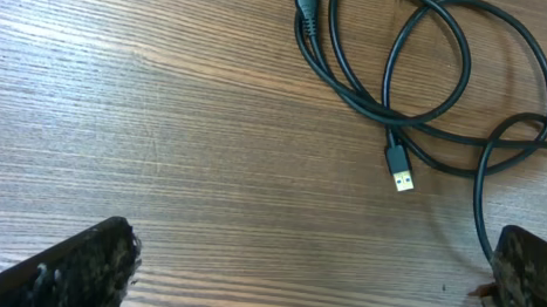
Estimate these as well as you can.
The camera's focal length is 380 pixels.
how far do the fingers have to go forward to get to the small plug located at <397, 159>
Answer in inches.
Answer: 5.7 inches.
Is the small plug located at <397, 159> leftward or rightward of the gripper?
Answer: Right.
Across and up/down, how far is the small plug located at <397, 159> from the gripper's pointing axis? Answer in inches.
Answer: Right by 2.1 inches, down by 2.9 inches.
